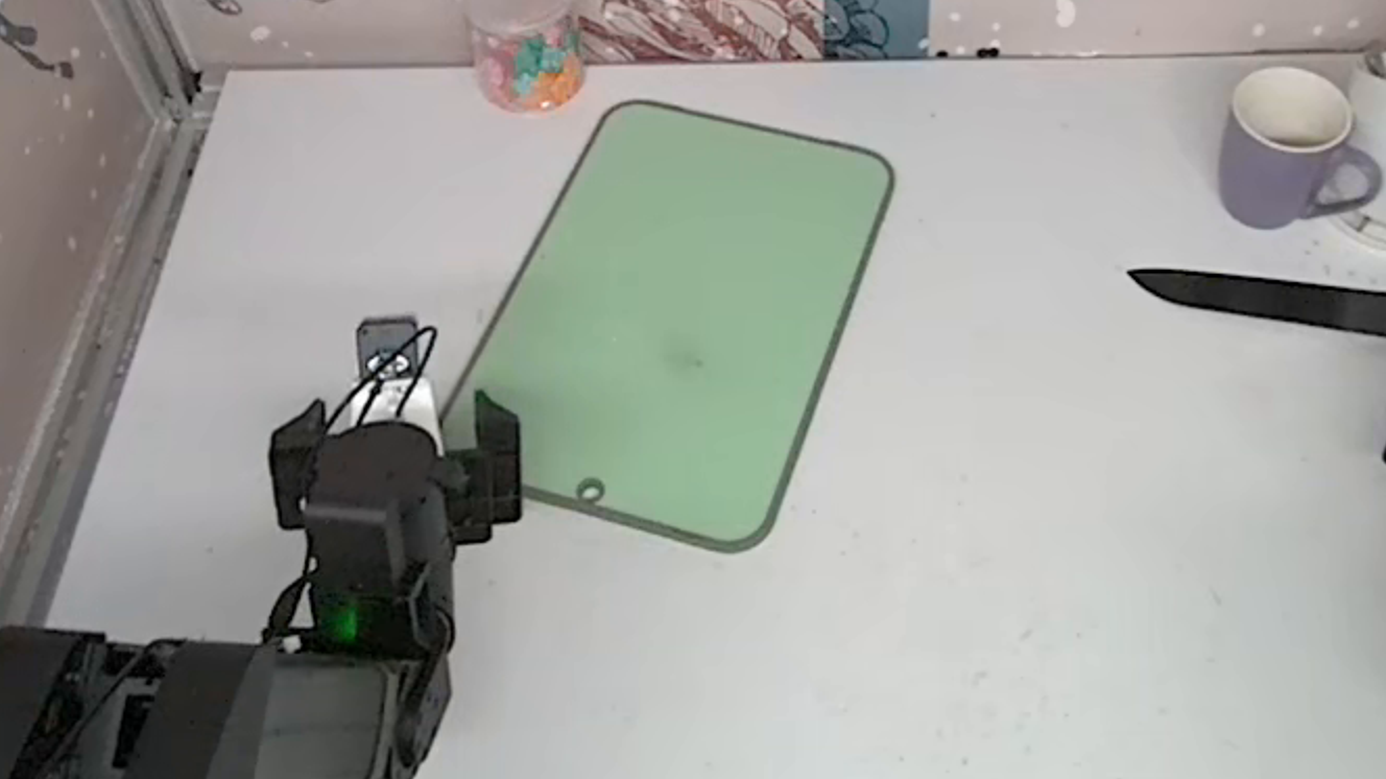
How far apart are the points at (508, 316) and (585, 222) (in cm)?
10.1
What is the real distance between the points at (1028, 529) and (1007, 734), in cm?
13.0
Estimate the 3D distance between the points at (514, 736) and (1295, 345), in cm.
57.9
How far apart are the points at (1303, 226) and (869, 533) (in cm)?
40.5
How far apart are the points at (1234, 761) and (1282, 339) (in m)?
0.298
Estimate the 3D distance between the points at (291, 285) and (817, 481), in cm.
41.5
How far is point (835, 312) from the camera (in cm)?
107.0
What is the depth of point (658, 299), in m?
1.084
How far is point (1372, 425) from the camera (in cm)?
102.4
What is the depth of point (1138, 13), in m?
1.241
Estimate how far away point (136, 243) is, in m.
1.175
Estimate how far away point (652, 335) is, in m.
1.056
